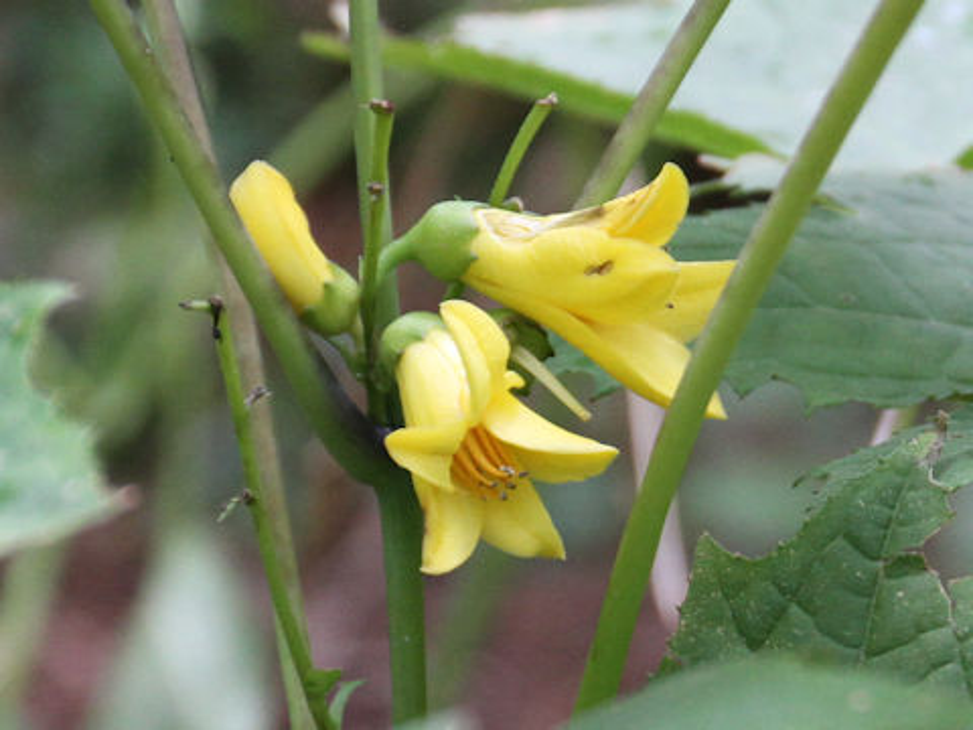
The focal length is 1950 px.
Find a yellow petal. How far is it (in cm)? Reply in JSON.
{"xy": [617, 347], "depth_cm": 25.2}
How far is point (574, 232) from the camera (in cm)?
24.6
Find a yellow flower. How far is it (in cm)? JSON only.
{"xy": [479, 445], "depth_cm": 25.1}
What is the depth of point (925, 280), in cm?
31.6
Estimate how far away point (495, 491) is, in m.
0.25
